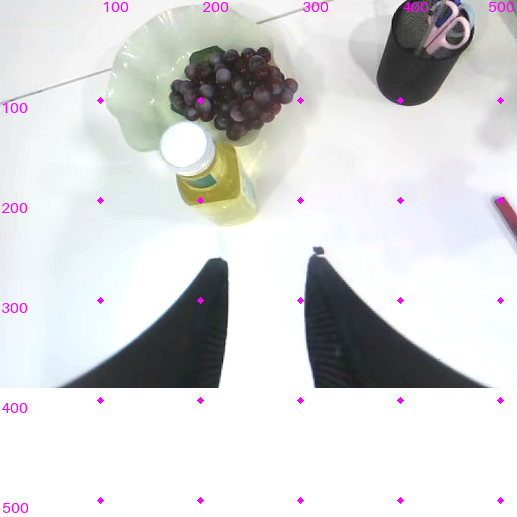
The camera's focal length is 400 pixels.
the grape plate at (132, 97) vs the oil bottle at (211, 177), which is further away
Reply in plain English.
The grape plate is farther.
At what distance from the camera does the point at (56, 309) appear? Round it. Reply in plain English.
Around 49 cm.
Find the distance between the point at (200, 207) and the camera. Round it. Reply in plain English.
About 38 cm from the camera.
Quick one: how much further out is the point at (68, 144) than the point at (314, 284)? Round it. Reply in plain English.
That's about 46 cm.
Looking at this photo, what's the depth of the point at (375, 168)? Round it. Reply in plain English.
Depth: 49 cm.
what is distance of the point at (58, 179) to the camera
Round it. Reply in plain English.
Approximately 54 cm.
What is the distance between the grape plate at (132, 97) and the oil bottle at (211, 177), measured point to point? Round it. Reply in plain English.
approx 25 cm
